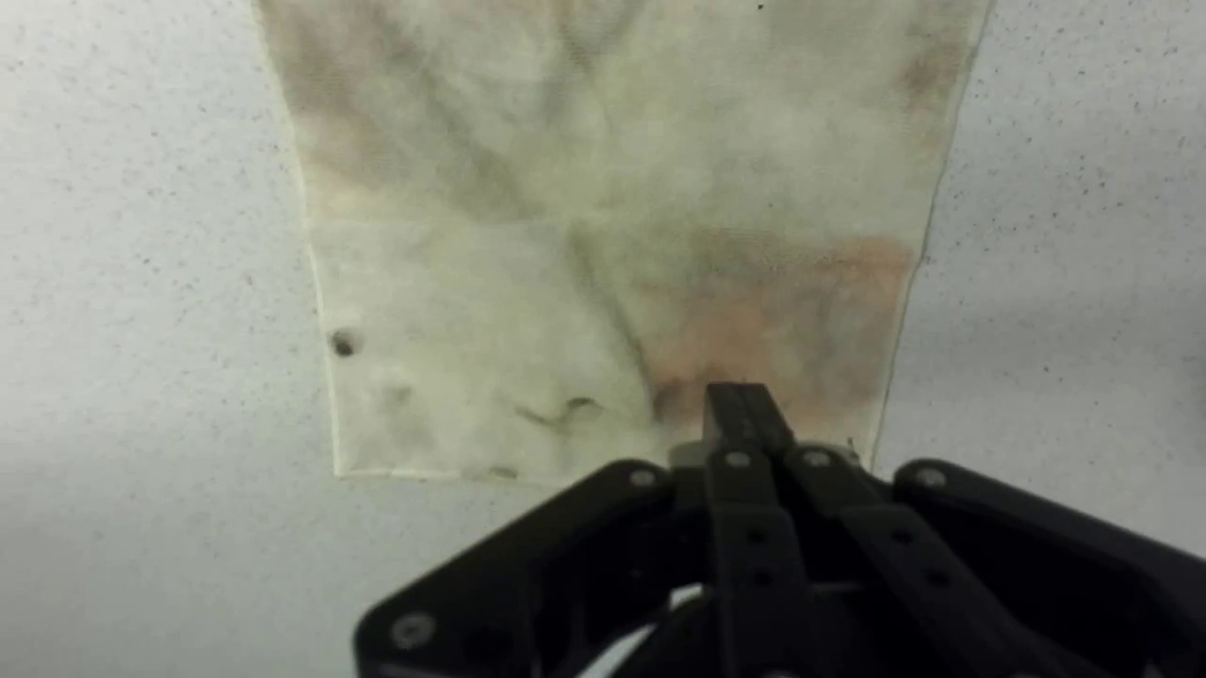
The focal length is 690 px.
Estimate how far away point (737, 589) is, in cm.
8.7
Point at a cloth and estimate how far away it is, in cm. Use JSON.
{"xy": [622, 177], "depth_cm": 30.4}
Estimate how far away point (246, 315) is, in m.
0.344
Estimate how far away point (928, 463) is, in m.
0.121
